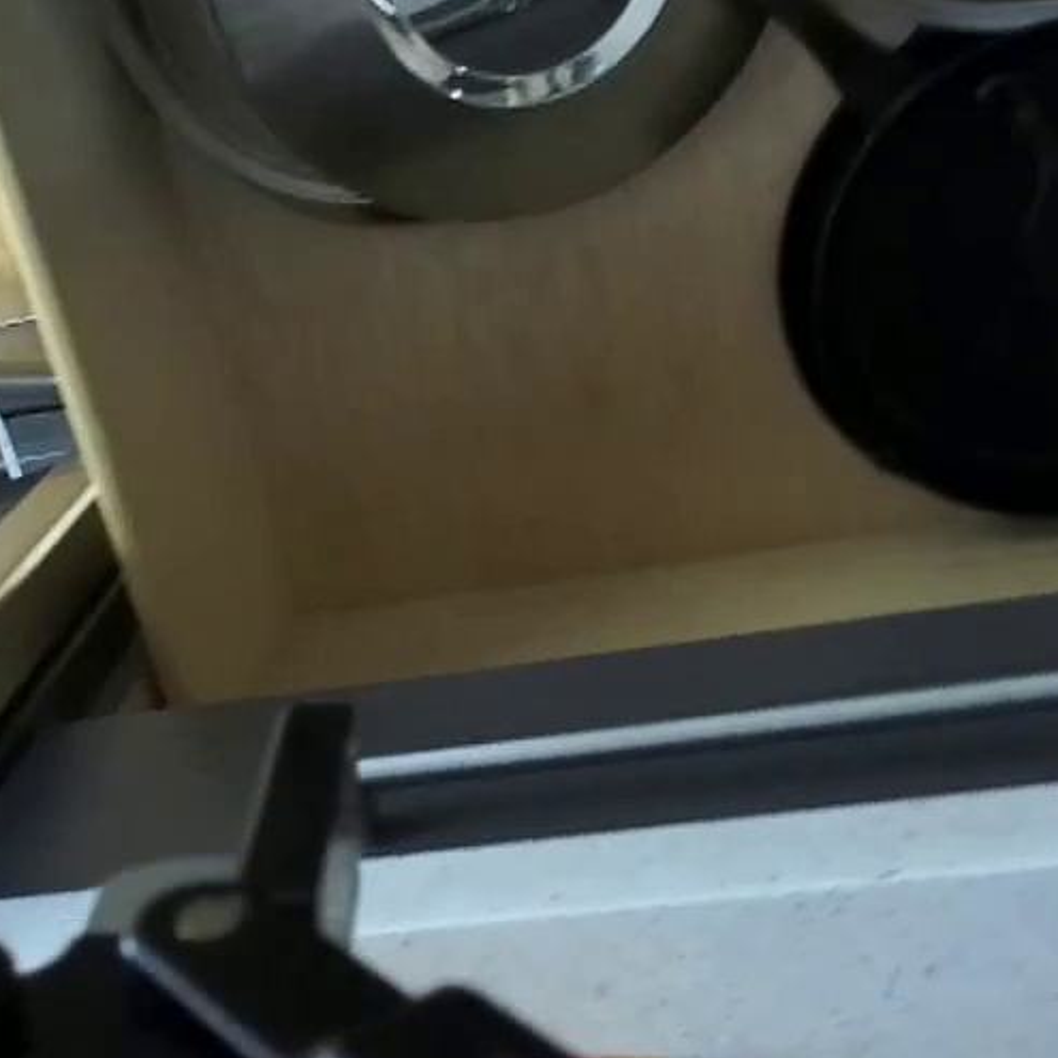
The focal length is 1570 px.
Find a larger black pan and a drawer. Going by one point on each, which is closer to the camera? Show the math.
Larger black pan: at (1056, 261), depth ≈ 80.3 cm
Drawer: at (469, 454), depth ≈ 91.3 cm
Depths: 80.3 < 91.3
Closer to the camera: larger black pan
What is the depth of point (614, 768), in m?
0.55
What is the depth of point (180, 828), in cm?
59.4
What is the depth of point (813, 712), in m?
0.53
